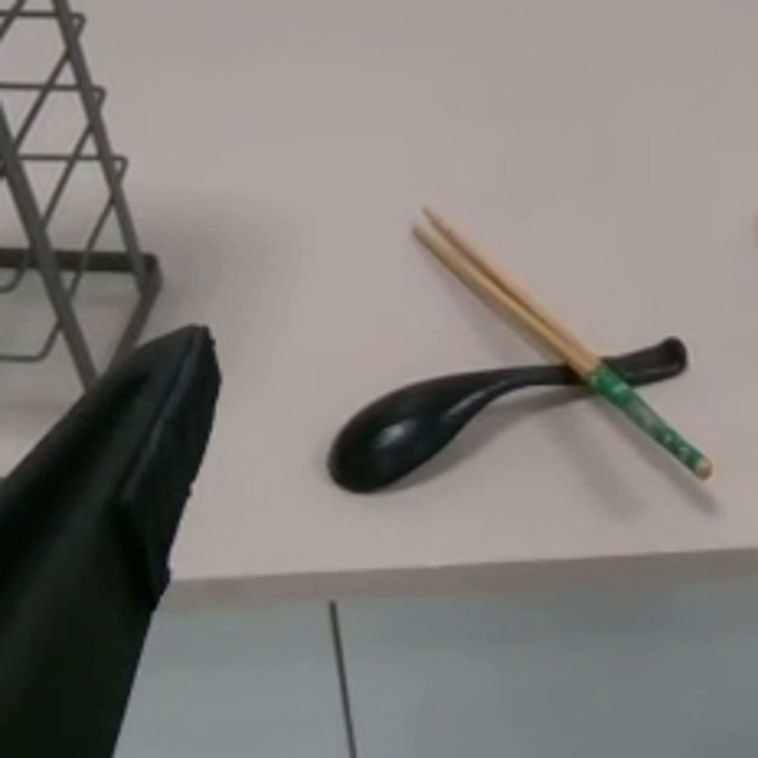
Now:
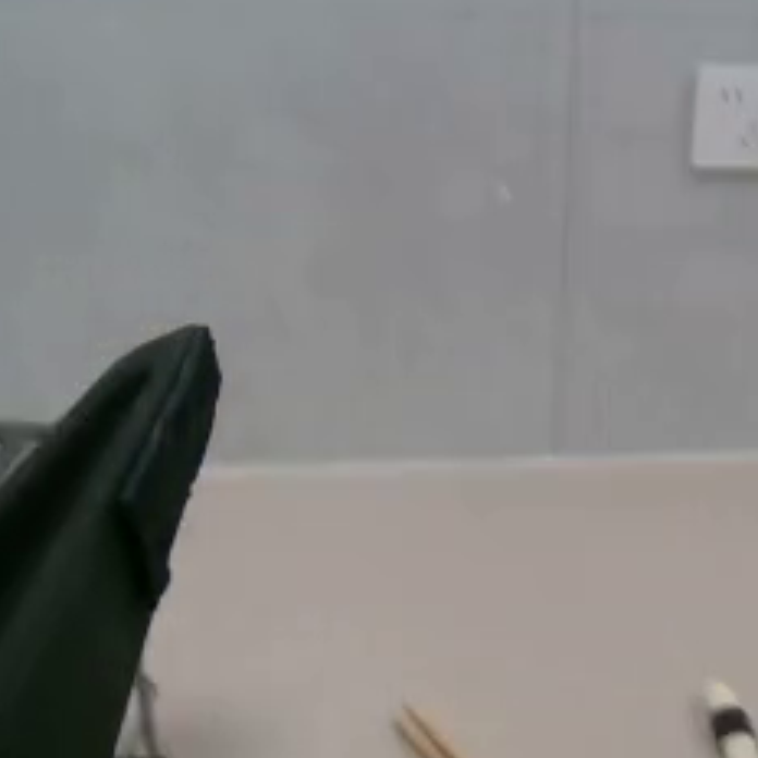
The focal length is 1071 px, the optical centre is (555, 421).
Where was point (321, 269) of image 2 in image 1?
out of view
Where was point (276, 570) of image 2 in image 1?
[278, 74]
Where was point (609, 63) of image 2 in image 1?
out of view
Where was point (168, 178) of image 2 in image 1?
out of view
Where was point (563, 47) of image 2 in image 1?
out of view
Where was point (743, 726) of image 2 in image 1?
out of view
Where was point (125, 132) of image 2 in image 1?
out of view
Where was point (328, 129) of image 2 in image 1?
out of view
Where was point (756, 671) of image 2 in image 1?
out of view
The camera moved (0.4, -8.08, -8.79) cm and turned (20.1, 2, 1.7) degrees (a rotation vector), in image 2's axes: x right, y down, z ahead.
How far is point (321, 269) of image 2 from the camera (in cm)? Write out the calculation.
Same point in image 1: out of view, so can't triangulate
Depth by eye ≈ 90.5 cm
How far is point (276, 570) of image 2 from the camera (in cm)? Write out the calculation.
Same point in image 1: (278, 74)
Lens distortion: small
Corrected for the turn = (278, 74) rotated by (-20.1, -2, -1.7) degrees = (247, 468)
Parallax in y = 468 − 570 = -102 px
Pixels from centre = 468 − 421 = 47 px
Depth = (focal length × move down − pixels from centre × move ahead) ÷ parallax = (1071 × (-8.08) − 47 × (-8.79)) ÷ (-102) = (-8653.68 − (-413.13)) ÷ (-102) = -8240.55 ÷ (-102) = 80.8 cm
